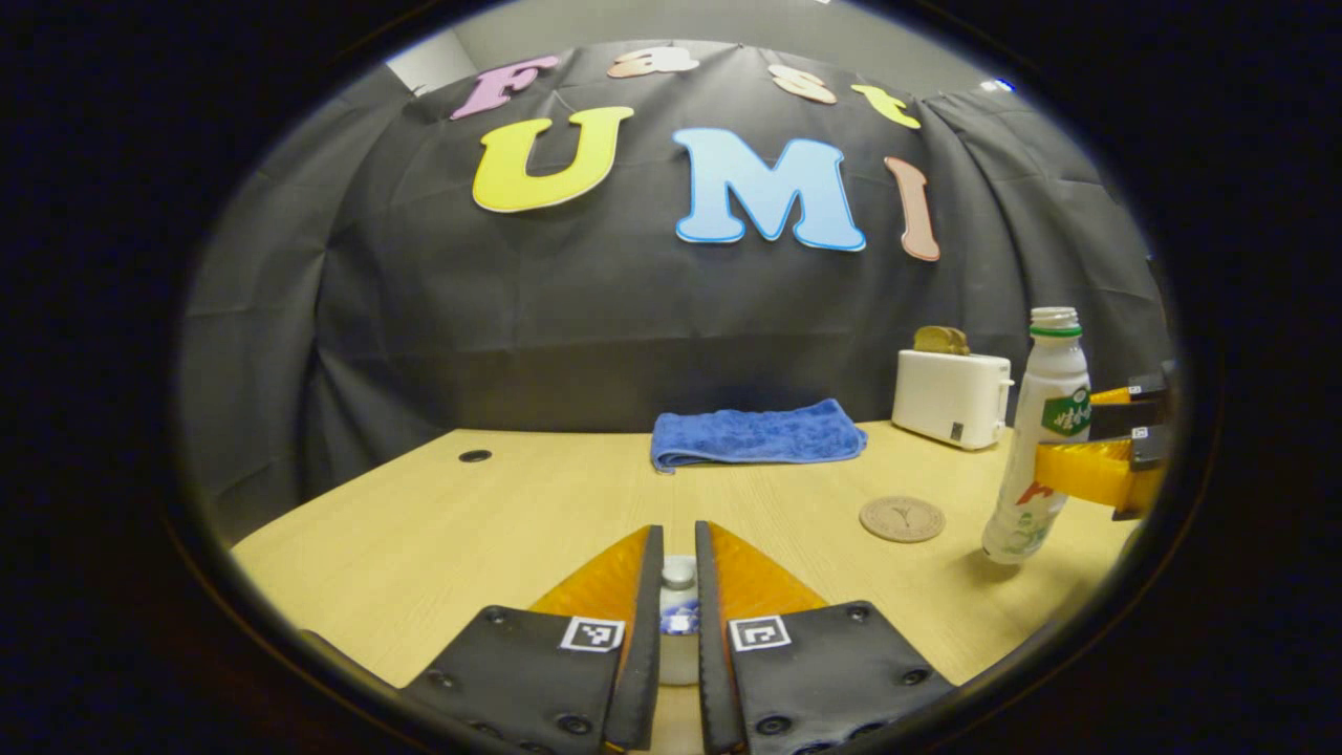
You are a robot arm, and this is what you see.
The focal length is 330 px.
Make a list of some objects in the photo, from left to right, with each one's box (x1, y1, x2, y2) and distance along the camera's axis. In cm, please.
1. yellow letter U: [473, 107, 634, 213], 49.8 cm
2. blue towel: [651, 398, 867, 473], 47.9 cm
3. blue letter M: [672, 128, 865, 252], 49.9 cm
4. round wooden coaster: [859, 496, 945, 543], 24.1 cm

